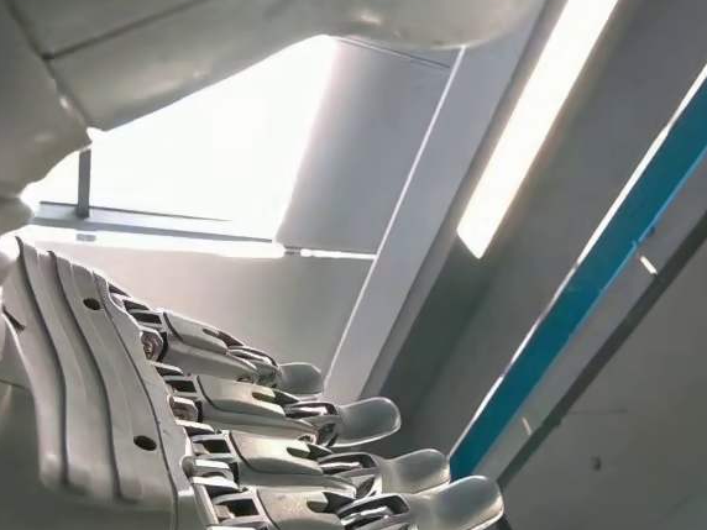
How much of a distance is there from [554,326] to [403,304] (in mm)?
1419

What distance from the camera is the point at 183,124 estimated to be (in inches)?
86.06

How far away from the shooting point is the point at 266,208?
2466 millimetres

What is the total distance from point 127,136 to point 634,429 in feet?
7.097

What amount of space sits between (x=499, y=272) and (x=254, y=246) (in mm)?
1126

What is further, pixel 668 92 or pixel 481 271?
pixel 481 271

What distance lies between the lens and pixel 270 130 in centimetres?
229.2

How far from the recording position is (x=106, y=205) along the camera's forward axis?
2.269 m

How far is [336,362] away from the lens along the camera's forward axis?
9.446ft

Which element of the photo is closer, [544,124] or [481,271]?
[544,124]

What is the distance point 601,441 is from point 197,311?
1.797 metres

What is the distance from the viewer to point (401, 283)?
2700 millimetres

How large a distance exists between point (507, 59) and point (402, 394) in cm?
177.1

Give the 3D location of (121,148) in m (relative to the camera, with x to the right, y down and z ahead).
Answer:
(-0.916, -0.459, 2.169)

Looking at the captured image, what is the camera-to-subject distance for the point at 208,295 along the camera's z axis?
2.489m

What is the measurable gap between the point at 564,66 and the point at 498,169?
37.1cm

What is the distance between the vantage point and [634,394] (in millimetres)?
1719

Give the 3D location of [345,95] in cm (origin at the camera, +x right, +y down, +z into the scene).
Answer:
(-2.9, -67.9, 216.7)

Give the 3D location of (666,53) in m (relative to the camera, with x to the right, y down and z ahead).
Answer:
(1.050, -0.708, 1.741)

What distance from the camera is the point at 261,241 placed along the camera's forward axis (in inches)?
96.53
